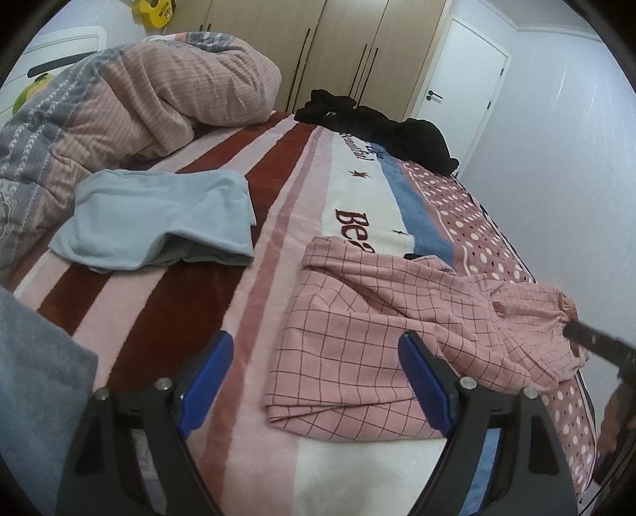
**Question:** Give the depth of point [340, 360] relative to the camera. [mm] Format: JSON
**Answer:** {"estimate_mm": 172}

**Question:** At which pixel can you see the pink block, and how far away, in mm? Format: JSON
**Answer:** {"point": null, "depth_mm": null}

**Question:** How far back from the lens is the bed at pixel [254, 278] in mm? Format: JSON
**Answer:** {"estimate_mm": 230}

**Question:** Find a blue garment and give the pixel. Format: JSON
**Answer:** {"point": [159, 214]}

